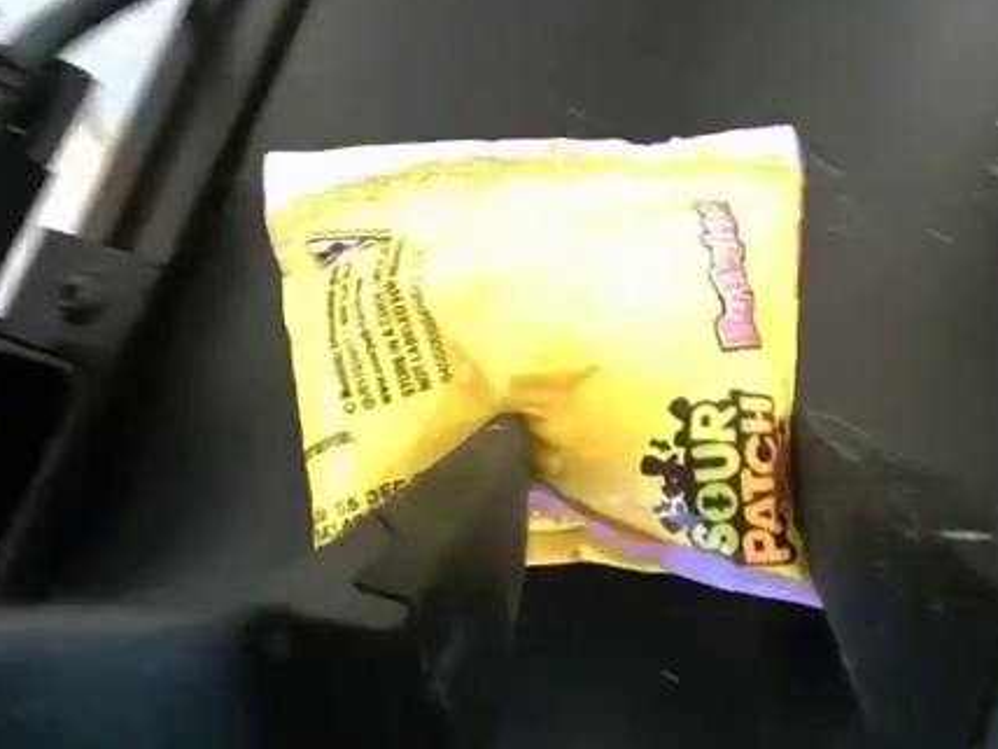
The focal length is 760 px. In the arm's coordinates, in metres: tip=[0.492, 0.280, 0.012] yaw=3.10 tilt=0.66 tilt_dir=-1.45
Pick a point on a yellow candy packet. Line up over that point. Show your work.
Yellow candy packet: pixel (565, 332)
Going straight down, the gripper lands at: (655, 456)
Error right in the image ≈ -0.013 m
Error up in the image ≈ 0.015 m
Image right, in the arm's axes = (cos(yaw), sin(yaw)) = (cos(3.10), sin(3.10)) = (-0.999, 0.042)
Image up, in the arm's axes = (-sin(yaw), cos(yaw)) = (-0.042, -0.999)
Move = error right × image right + error up × image up = -0.013 × (-0.999, 0.042) + 0.015 × (-0.042, -0.999) = (0.012, -0.016) m
New position = tip + move = (0.492, 0.280) + (0.012, -0.016) = (0.504, 0.264) m
Length of the move = √(0.012² + (-0.016)²) = 0.02000 m
Already lined up (within 0.02 m)? 0.02000 ≥ 0.02, so no
